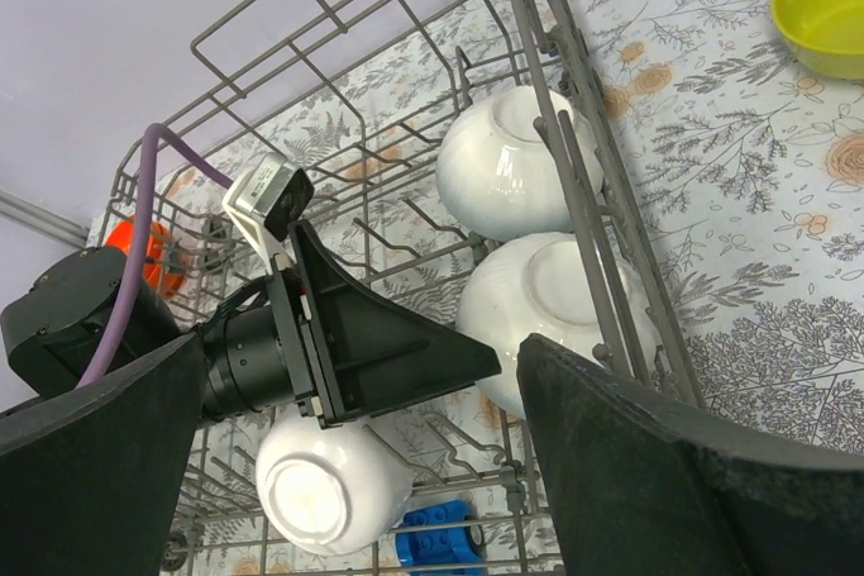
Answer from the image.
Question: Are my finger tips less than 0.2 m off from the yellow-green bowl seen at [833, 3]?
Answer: Nope.

